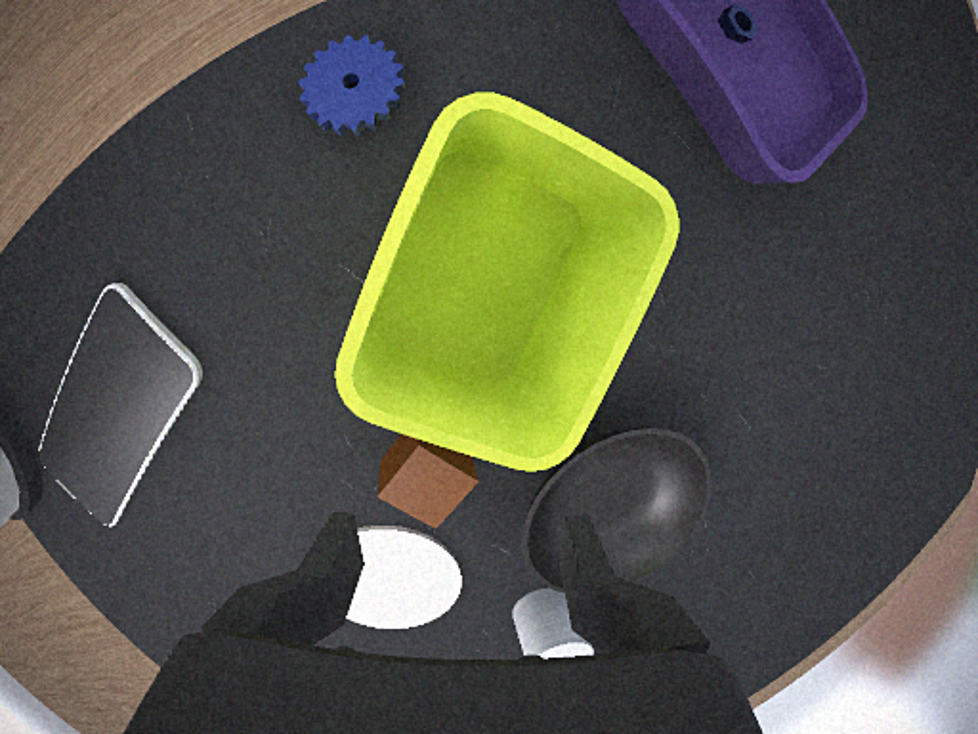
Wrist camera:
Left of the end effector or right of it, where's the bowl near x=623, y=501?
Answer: From what I can see, right.
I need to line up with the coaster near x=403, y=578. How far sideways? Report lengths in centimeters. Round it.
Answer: Something like 4cm left.
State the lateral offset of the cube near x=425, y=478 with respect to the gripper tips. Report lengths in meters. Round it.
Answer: That's 0.02m left.
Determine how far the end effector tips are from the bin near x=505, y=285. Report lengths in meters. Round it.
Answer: The bin near x=505, y=285 is 0.11m away.
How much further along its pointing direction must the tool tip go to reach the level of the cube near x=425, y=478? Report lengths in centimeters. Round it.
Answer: 5cm along the approach axis.
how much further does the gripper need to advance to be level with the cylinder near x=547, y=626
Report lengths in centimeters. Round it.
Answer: It's 7cm.
